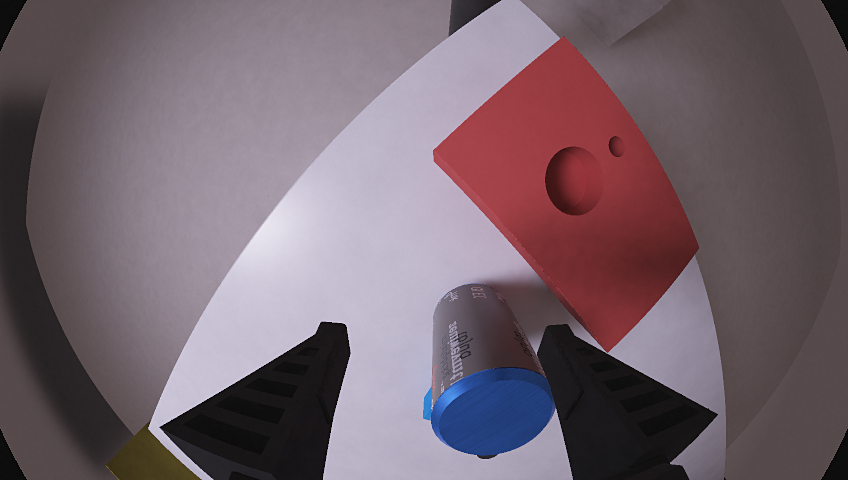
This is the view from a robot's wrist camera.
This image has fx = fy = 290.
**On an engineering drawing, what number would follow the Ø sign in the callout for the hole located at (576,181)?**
1.5 in

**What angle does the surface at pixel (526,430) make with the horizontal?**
0°

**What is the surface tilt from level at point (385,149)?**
0°

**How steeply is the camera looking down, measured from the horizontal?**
78°

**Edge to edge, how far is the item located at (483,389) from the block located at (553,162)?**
1.3 in

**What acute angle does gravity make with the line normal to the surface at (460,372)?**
90°

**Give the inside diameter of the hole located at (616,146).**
0.5 in

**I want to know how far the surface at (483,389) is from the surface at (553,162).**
5.3 in

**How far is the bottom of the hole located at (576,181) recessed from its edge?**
0.9 in

